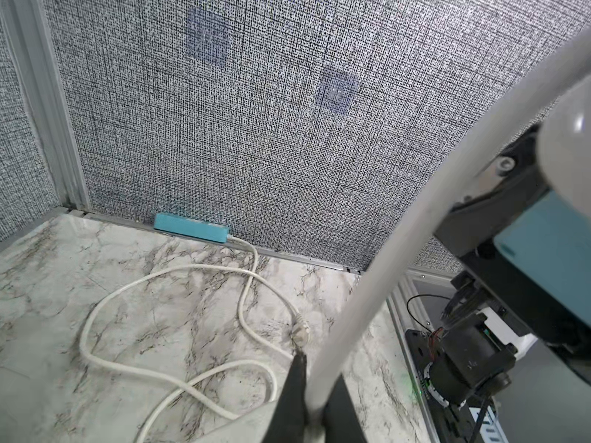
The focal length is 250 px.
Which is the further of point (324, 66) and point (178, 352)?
point (324, 66)

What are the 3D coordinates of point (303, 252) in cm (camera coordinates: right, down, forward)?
(2.4, 7.9, 65.7)

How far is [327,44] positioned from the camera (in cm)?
42.7

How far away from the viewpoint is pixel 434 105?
0.465 m

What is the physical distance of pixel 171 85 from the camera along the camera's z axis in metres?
0.468

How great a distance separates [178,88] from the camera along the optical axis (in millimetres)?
469

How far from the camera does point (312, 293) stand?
50.4 cm

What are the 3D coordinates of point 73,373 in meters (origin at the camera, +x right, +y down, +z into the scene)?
(-0.269, 0.174, 0.314)

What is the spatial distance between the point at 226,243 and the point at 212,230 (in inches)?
1.64

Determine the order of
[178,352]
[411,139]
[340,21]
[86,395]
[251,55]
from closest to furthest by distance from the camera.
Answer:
[86,395] → [178,352] → [340,21] → [251,55] → [411,139]

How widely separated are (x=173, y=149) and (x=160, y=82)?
0.374 feet

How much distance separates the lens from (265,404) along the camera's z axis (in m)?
0.331

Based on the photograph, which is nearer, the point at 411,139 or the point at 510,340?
the point at 510,340

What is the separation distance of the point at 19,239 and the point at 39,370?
0.246 m

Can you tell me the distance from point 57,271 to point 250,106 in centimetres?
41.0

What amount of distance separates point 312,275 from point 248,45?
42.6cm

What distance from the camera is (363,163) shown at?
53.2cm

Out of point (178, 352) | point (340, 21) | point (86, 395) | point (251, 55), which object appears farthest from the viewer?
point (251, 55)

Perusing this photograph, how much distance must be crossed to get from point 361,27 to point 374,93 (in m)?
0.100

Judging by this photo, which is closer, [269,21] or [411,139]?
[269,21]

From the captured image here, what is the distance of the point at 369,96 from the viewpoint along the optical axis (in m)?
0.464

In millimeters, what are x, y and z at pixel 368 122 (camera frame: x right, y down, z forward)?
(147, -183, 487)

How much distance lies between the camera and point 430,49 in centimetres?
42.2
